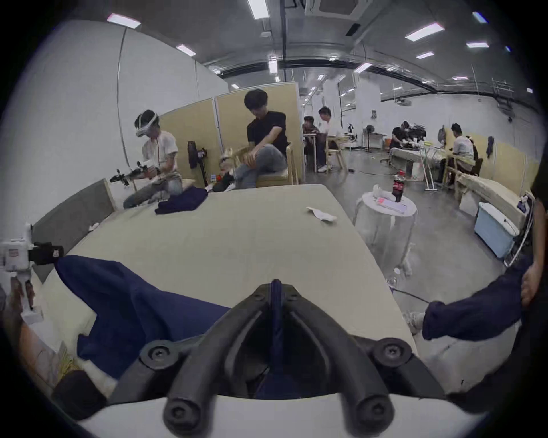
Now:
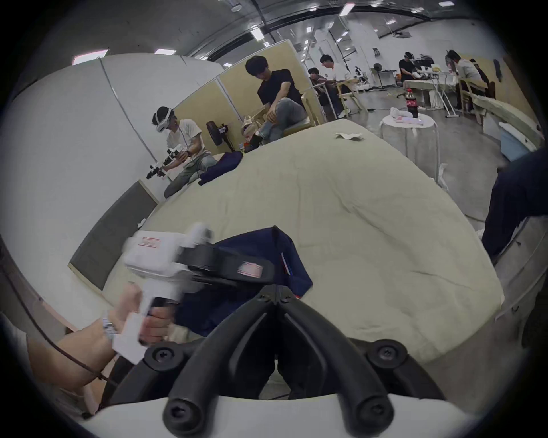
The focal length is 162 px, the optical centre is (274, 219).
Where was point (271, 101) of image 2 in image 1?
[257, 142]
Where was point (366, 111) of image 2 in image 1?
[346, 171]
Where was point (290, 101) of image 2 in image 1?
[274, 149]
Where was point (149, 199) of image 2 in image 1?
[107, 203]
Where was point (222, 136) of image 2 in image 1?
[198, 160]
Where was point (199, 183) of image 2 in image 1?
[156, 211]
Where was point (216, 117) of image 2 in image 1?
[199, 139]
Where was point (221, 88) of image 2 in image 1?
[214, 111]
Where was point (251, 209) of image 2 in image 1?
[187, 286]
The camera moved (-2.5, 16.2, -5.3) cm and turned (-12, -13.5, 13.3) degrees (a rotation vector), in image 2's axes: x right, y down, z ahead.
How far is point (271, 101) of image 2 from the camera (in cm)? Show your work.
Same point in image 1: (257, 142)
Lens distortion: too large to triangulate
Estimated depth: about 137.9 cm
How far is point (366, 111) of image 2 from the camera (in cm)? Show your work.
Same point in image 1: (346, 171)
Lens distortion: too large to triangulate
Estimated depth: about 229.7 cm
